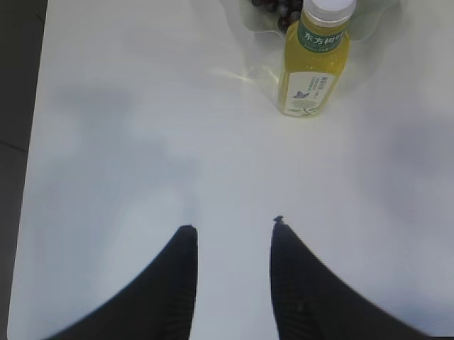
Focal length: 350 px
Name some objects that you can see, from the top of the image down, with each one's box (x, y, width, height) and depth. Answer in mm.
- yellow juice bottle: [278, 0, 78, 117]; 311 mm
- clear glass bowl: [239, 0, 160, 41]; 450 mm
- dark grape: [289, 11, 12, 13]; 451 mm
- dark grape: [278, 18, 11, 15]; 464 mm

